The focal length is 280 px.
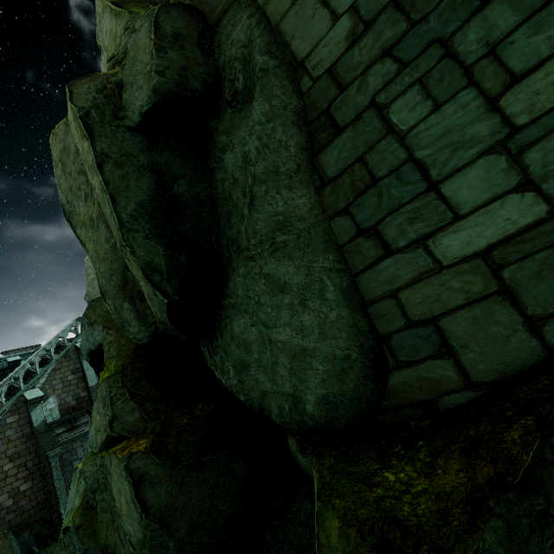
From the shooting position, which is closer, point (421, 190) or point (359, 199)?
point (421, 190)

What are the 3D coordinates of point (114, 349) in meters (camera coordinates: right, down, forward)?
(-4.05, 1.80, 6.91)

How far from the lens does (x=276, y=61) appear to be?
4207 millimetres

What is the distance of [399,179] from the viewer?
3.40 metres

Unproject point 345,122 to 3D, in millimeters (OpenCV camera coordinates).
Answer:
(928, -2083, 3734)

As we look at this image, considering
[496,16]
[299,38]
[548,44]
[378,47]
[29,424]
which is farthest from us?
[29,424]

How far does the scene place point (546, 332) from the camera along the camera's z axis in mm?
2729

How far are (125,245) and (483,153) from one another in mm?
4739

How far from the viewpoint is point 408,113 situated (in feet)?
10.9

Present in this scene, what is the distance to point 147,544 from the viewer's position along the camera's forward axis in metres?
4.66

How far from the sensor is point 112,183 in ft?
14.6

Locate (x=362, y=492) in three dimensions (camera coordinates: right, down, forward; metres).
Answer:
(0.81, 2.06, 2.64)

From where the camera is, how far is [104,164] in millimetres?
4500

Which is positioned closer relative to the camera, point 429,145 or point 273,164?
point 429,145

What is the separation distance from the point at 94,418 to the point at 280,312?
5.30 meters

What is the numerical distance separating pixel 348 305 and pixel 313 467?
2.03 metres

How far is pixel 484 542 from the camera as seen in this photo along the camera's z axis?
6.27 feet

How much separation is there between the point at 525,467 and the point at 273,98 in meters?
5.02

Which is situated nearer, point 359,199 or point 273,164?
point 359,199

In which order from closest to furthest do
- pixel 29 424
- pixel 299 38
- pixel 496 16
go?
pixel 496 16 → pixel 299 38 → pixel 29 424

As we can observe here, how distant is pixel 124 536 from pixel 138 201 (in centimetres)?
592

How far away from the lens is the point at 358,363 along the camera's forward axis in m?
3.66

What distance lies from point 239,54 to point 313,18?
1.31 metres
